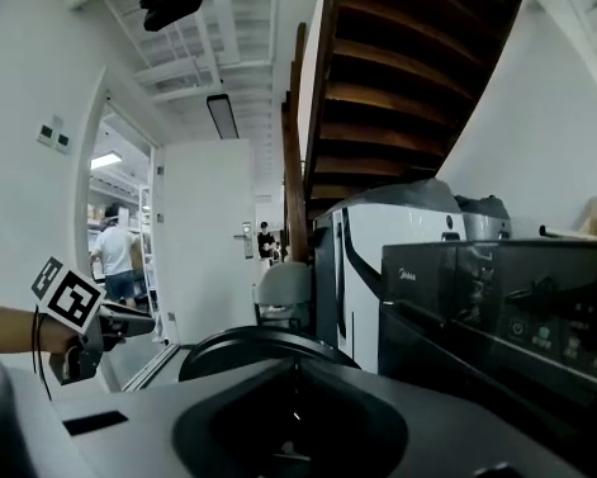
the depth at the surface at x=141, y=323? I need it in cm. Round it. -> Estimated at 23 cm.
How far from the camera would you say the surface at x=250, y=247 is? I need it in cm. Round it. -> 171 cm or so.
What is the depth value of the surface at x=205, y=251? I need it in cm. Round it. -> 162 cm, roughly.
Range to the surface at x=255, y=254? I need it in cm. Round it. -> Depth: 172 cm.
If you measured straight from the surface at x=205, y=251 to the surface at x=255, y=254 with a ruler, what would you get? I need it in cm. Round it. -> About 45 cm.
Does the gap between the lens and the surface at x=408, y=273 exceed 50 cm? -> No.
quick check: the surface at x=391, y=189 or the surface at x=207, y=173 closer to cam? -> The surface at x=391, y=189 is nearer.
